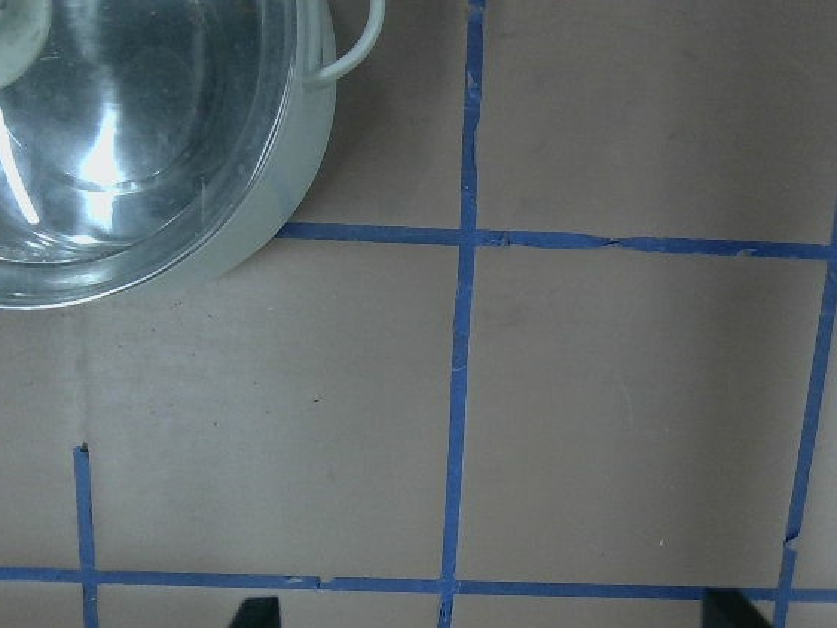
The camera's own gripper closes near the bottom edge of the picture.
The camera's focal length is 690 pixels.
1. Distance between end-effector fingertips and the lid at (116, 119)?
34.1 cm
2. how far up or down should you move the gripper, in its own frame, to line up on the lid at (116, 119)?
up: 16.2 cm
